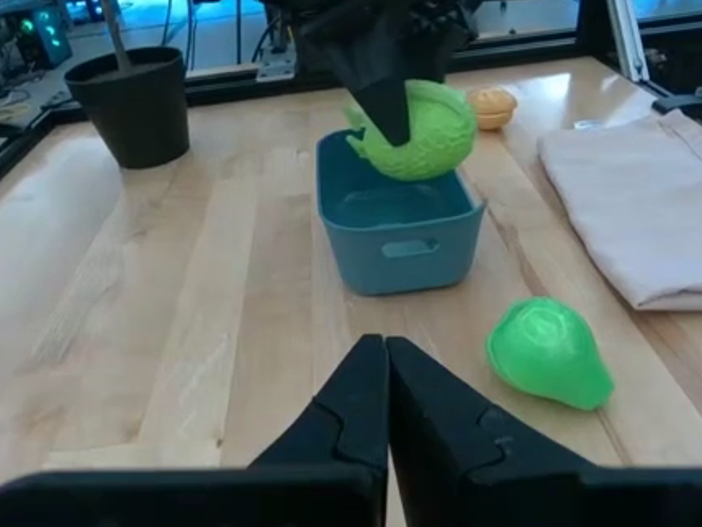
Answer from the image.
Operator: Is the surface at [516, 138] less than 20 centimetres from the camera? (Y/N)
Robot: N
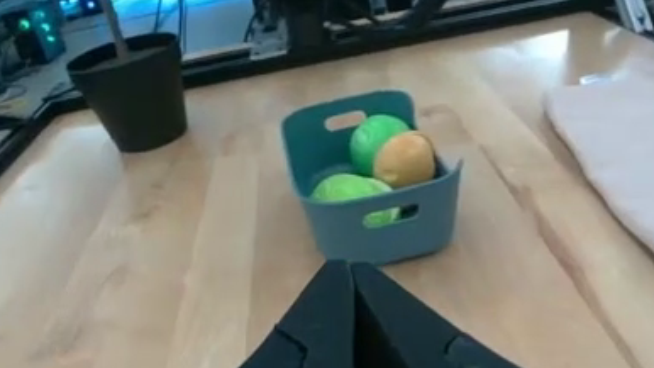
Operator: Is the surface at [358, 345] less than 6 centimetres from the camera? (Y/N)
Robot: N
